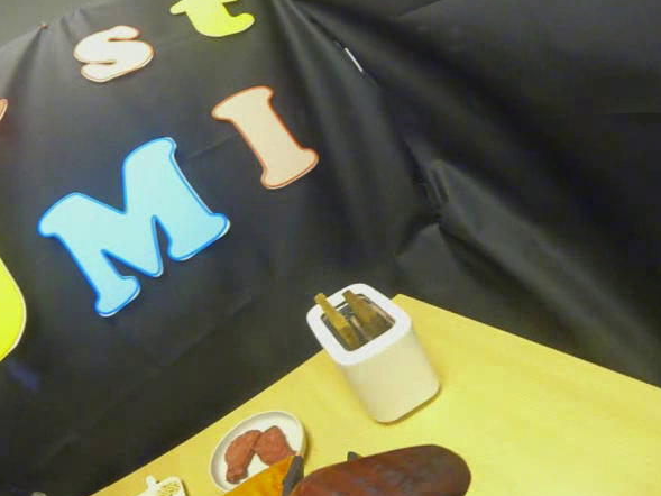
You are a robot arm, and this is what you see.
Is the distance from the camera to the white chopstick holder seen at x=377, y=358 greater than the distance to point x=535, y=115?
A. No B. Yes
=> A
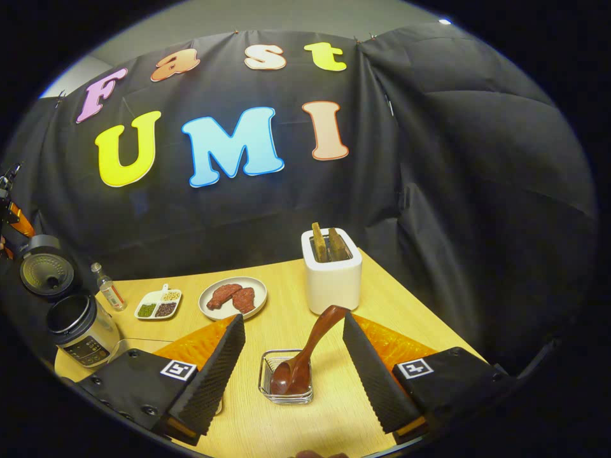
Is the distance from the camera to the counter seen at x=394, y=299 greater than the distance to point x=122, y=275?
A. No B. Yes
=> A
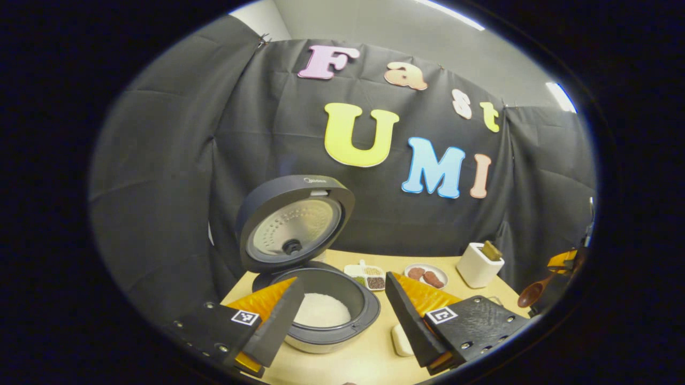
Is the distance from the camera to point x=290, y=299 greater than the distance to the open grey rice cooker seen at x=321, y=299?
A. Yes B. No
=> B
